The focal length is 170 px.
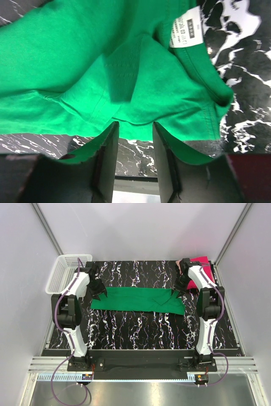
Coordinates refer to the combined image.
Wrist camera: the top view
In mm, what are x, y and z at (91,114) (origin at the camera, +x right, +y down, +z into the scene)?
(-59, 15, 213)

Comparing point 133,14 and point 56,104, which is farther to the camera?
point 56,104

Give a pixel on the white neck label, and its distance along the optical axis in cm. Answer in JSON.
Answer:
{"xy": [186, 30], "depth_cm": 13.1}

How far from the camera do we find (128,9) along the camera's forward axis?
0.13 metres

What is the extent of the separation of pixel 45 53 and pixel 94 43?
0.211 ft

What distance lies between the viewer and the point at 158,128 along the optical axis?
0.404ft

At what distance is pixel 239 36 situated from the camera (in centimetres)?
13.6

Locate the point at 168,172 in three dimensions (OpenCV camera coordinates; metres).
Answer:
(0.014, 0.032, 0.077)

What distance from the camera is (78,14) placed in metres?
0.14

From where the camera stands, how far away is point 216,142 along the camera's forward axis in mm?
258

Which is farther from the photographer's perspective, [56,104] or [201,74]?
[56,104]

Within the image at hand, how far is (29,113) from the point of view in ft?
0.85

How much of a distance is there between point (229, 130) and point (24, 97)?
11.86 inches

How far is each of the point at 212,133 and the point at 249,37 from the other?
0.11 metres

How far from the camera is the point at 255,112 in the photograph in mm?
195

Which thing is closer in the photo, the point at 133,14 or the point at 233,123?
the point at 133,14

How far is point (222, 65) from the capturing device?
0.16 metres

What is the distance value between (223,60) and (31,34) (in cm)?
19.1
